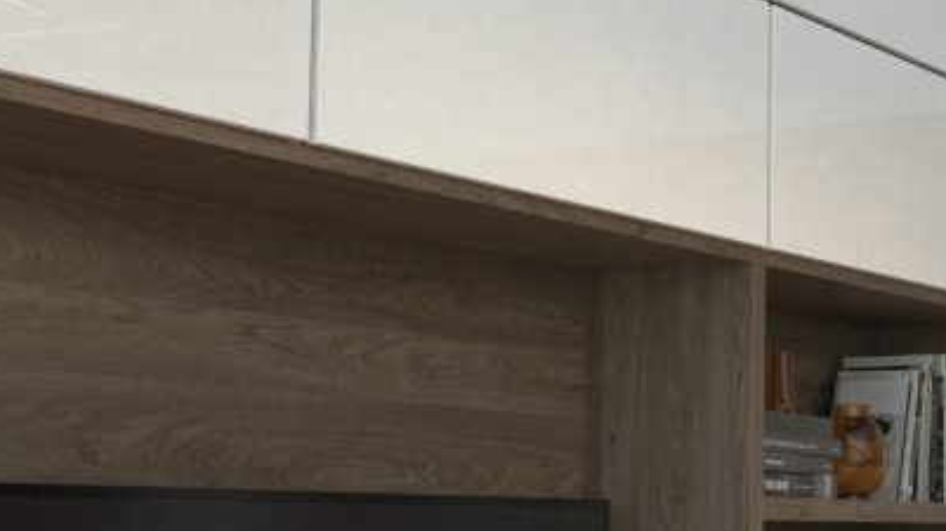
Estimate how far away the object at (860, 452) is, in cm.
373.6
